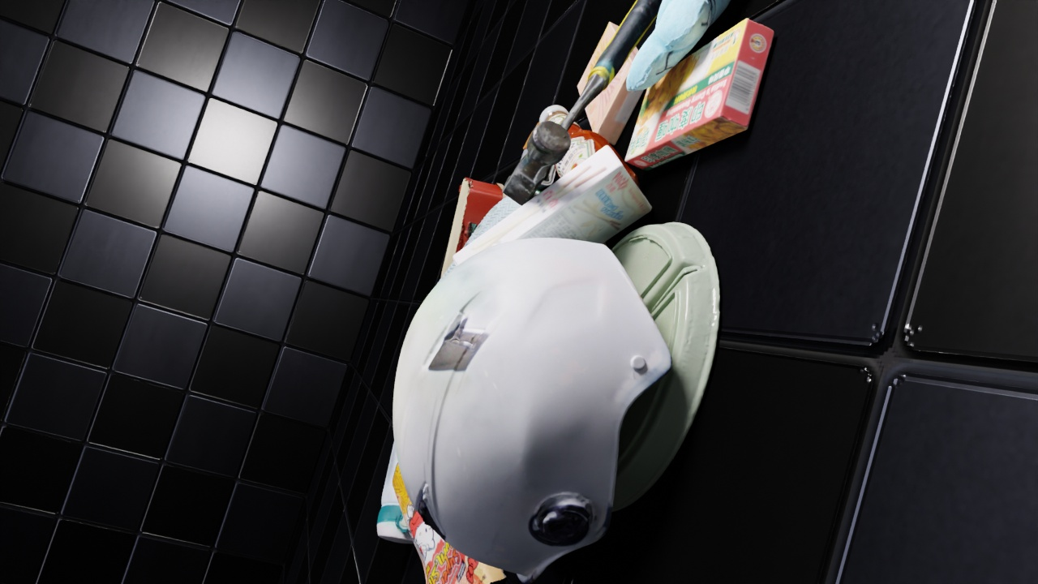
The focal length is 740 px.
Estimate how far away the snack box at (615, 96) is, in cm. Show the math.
Edges: (635, 46), (592, 131)
Real size ~ 10.4 cm
Size in the image = sqrt((635 - 592)**2 + (131 - 46)**2) = 95 px
Depth = focal length * real size / size in the image = 740 * 10.4 / 95 = 81.0 cm
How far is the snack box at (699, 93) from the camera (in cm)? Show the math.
Edges: (627, 152), (767, 60)
Real size ~ 13.3 cm
Size in the image = sqrt((767 - 627)**2 + (152 - 60)**2) = 168 px
Depth = focal length * real size / size in the image = 740 * 13.3 / 168 = 58.6 cm
